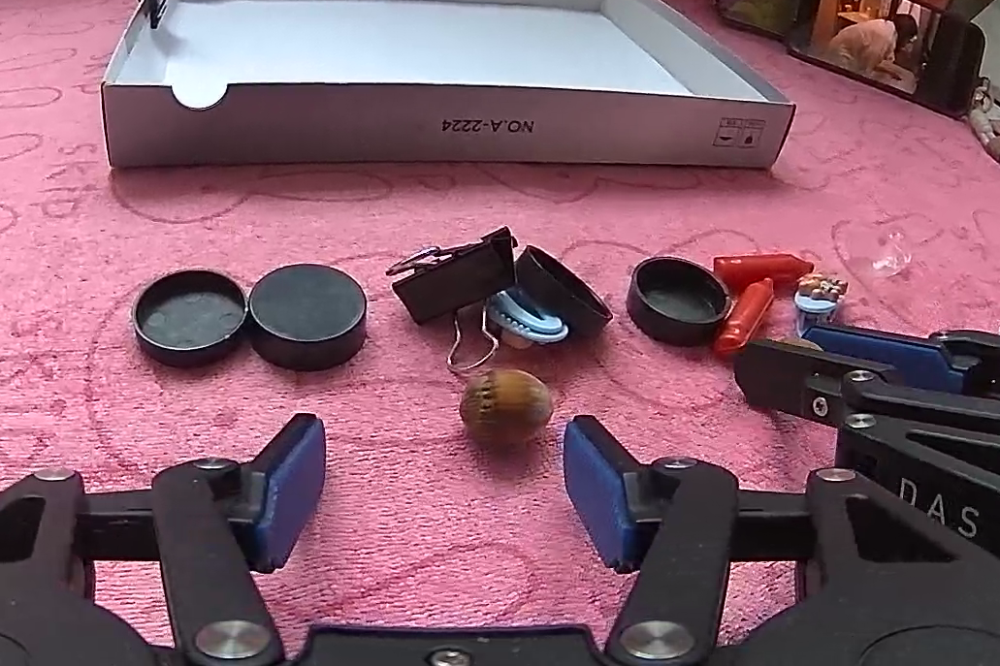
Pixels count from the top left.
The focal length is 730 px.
- Hey, quick question: would the black lid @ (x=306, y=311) be too wide for the gripper if the fingers open to 6 centimeters?
[A] Yes
[B] No
- B
- Which lateral direction should the black lid be displaced in so that it is horizontally centred in the frame, the camera remaining stationary?
[A] left
[B] right
- B
